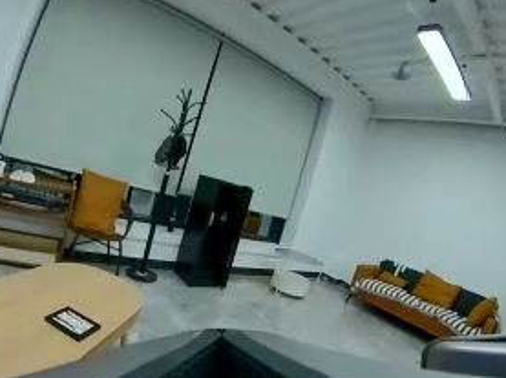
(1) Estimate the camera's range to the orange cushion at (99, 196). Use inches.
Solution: Maybe 89 in.
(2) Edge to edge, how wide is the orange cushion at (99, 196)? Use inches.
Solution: Something like 15 in.
